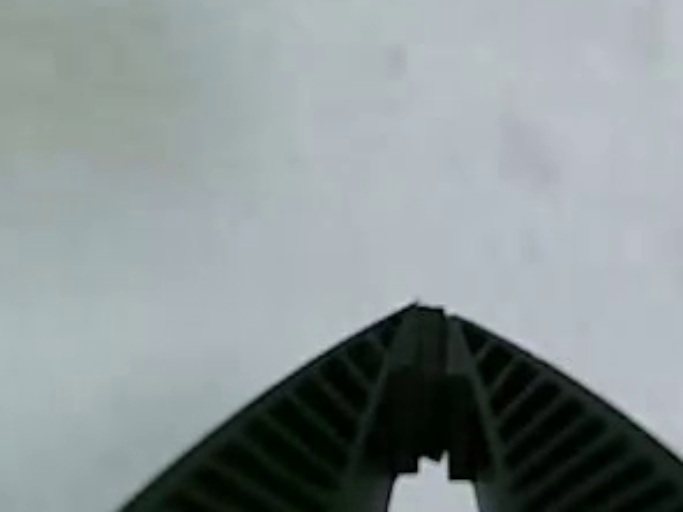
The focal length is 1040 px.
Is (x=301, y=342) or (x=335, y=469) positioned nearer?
(x=335, y=469)

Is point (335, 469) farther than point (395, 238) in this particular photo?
No

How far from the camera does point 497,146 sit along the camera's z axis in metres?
0.178

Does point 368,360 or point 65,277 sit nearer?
point 368,360

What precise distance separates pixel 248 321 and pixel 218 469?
8.9 centimetres

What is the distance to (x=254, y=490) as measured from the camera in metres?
0.102

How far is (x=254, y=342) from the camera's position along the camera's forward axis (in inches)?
7.61

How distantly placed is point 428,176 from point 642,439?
86 mm

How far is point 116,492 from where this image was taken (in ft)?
0.669

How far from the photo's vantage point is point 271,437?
0.357 feet

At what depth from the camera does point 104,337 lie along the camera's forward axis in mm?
197

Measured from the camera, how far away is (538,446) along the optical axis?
0.105 m

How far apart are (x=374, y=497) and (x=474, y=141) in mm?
82

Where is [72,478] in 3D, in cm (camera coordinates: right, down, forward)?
(-4.8, 4.0, 20.4)

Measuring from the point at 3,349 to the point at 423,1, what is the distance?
98mm

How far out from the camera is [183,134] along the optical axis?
7.31 inches

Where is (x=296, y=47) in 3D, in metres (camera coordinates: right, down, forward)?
(-0.008, -0.036, 0.179)

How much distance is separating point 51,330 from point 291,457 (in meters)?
0.103

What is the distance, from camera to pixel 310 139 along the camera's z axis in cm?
18.3

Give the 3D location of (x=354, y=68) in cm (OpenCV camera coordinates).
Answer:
(0.2, -3.2, 17.9)

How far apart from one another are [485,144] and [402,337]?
63 millimetres
